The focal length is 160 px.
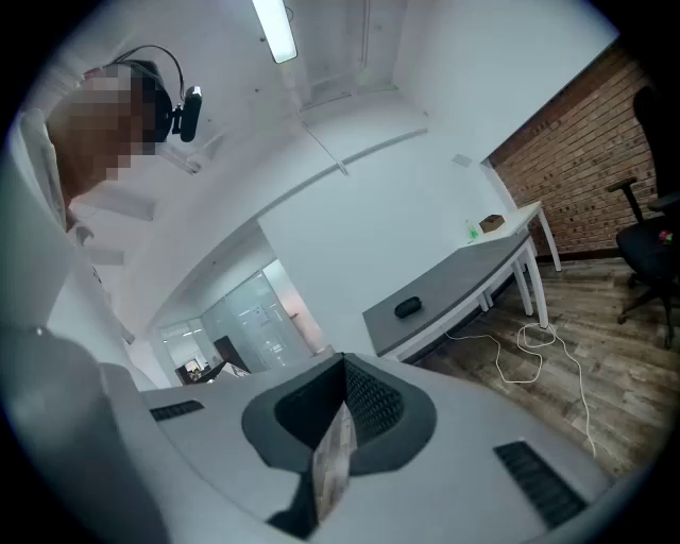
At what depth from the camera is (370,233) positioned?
1.446m

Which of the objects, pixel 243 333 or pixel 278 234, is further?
pixel 243 333

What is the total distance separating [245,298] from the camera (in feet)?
11.275

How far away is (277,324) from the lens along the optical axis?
341.9cm

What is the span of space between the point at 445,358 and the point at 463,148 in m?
2.203

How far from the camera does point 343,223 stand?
57.32 inches

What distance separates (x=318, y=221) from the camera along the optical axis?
57.71 inches

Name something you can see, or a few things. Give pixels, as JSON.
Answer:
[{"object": "black headband", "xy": [160, 63]}]

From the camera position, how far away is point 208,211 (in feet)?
4.849

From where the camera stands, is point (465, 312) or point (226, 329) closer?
point (465, 312)

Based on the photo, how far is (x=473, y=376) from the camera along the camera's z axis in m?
0.919

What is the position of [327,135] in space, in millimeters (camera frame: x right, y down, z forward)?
(-163, -1461, 1410)

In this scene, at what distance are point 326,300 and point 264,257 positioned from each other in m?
2.543

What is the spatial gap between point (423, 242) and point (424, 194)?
1.625 feet

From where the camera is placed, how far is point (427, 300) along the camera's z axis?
0.891 meters

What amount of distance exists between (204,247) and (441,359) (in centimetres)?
277.2

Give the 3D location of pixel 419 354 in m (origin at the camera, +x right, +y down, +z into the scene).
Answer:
(0.823, 0.890, 1.538)

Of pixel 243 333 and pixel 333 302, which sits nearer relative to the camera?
pixel 333 302
